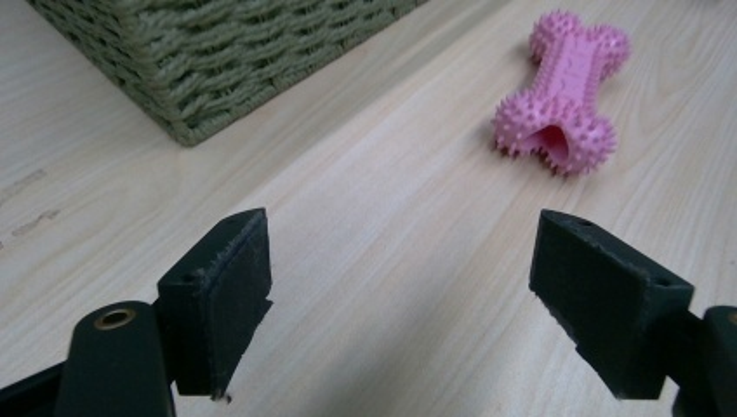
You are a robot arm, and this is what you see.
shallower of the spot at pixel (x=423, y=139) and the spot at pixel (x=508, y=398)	the spot at pixel (x=508, y=398)
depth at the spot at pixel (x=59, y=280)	15.3 cm
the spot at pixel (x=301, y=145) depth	19.9 cm
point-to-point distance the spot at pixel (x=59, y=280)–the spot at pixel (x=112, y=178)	5.2 cm
